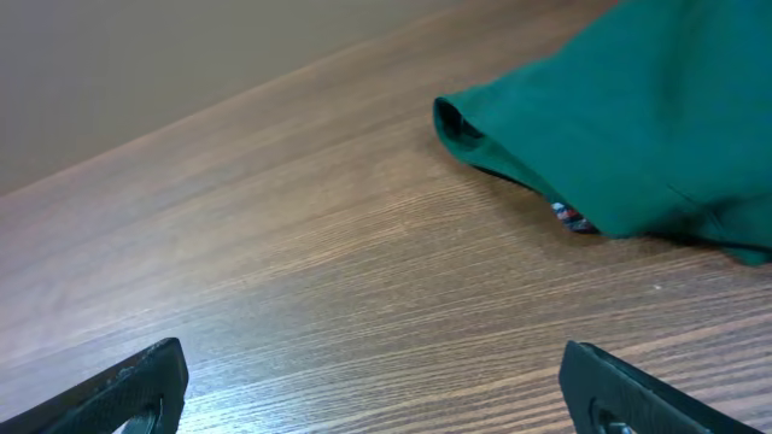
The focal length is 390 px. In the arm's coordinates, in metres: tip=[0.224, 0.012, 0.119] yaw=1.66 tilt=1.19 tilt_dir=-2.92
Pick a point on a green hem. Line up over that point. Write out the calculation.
Green hem: pixel (651, 134)
Where the gripper would land: below the image
Error right in the image ≈ 0.130 m
Error up in the image ≈ 0.145 m
Image right, in the arm's axes = (cos(yaw), sin(yaw)) = (cos(1.66), sin(1.66)) = (-0.089, 0.996)
Image up, in the arm's axes = (-sin(yaw), cos(yaw)) = (-0.996, -0.089)
Move = error right × image right + error up × image up = 0.130 × (-0.089, 0.996) + 0.145 × (-0.996, -0.089) = (-0.156, 0.117) m
New position = tip + move = (0.224, 0.012) + (-0.156, 0.117) = (0.068, 0.129) m
Distance to move = √((-0.156)² + 0.117²) = 0.195 m
Lined up already (within 0.02 m)? 0.195 ≥ 0.02, so no
